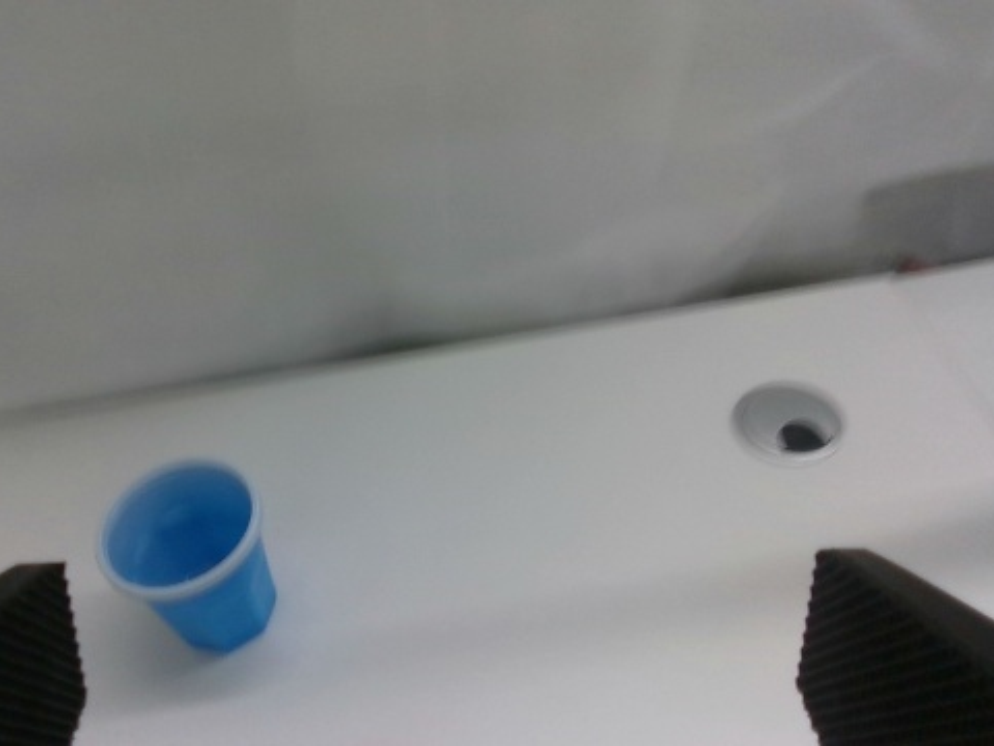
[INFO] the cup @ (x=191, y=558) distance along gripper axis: 12 in.
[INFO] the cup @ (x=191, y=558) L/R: Left.
